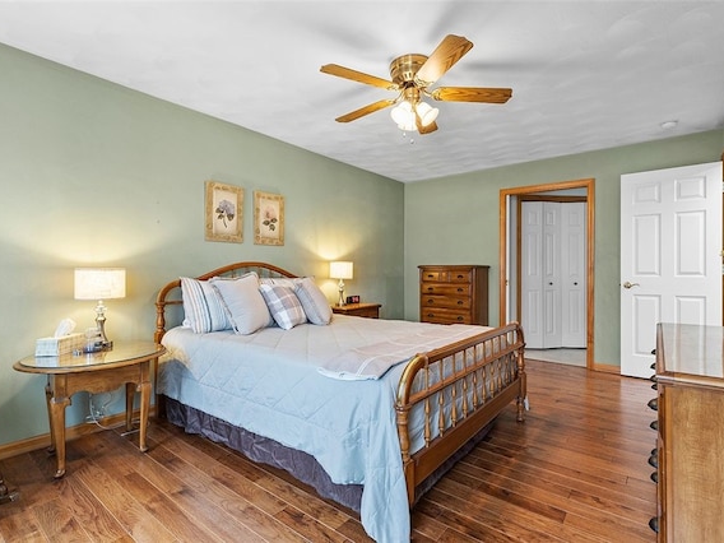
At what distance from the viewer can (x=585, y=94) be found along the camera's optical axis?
2883 mm

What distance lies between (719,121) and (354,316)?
3923 mm

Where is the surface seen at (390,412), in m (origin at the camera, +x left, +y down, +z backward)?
(-0.12, 0.59, -1.60)

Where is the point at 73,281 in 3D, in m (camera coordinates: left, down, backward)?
(1.98, 0.07, -2.69)

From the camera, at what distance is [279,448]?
2.14 metres

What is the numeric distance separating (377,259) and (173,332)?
3020 mm

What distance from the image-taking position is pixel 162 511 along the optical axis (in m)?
1.84

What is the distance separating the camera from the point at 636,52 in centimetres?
232

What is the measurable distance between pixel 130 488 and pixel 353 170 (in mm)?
3971

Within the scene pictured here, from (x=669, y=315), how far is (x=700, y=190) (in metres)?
1.24

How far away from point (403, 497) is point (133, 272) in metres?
2.57

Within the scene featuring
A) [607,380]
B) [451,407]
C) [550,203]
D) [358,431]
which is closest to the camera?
[358,431]

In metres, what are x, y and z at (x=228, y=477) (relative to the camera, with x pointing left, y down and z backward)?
(0.74, 1.15, -2.15)

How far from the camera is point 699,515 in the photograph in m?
1.07

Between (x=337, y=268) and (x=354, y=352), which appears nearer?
(x=354, y=352)

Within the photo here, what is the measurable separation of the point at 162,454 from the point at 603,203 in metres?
4.76

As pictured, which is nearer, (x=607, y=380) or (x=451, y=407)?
(x=451, y=407)

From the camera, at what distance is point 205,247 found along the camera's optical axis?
345cm

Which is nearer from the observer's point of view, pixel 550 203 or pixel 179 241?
pixel 179 241

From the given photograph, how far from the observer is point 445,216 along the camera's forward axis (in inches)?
214

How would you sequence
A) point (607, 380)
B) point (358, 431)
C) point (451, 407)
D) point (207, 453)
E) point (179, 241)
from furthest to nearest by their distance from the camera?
1. point (607, 380)
2. point (179, 241)
3. point (207, 453)
4. point (451, 407)
5. point (358, 431)

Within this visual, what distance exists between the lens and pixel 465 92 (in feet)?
7.55

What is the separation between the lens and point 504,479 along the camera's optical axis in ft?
6.72
